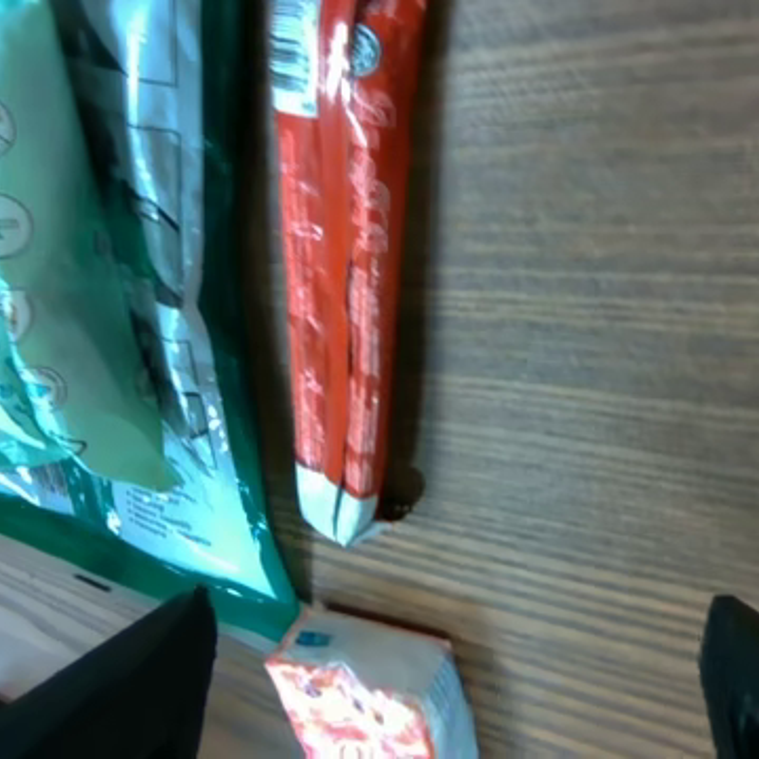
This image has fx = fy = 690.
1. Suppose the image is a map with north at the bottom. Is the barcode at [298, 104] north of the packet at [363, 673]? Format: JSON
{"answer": "no"}
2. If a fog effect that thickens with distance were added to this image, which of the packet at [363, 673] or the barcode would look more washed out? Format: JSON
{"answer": "the packet"}
